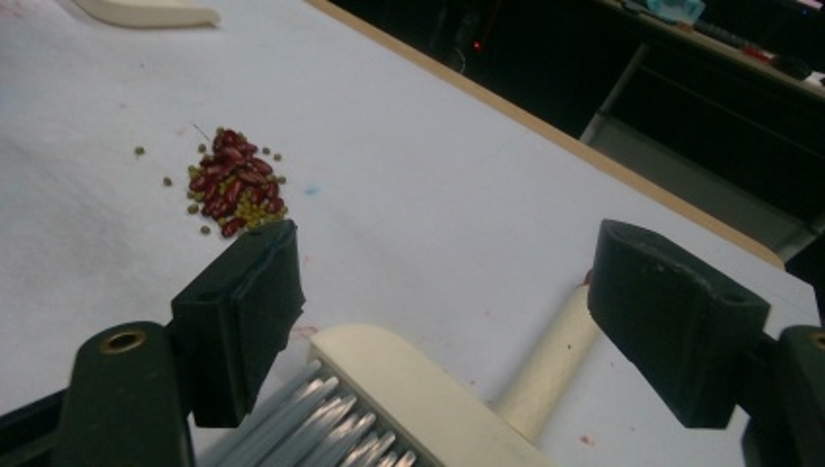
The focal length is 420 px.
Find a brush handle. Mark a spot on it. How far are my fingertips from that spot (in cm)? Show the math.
Where the fingertips would meet: at (445, 258), depth: about 11.2 cm
Brush handle: at (528, 401), depth: about 19.8 cm
Forward = object depth - fingertip depth = 19.8 - 11.2 = 8.6 cm
Right of the fingertips: about 4.6 cm
Down from the fingertips: about 7.3 cm
Distance = sqrt(forward^2 + right^2 + down^2) = sqrt(8.6^2 + 4.6^2 + 7.3^2) = 12.2 cm
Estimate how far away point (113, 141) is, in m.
0.25
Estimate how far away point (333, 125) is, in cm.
33.6
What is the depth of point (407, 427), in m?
0.16
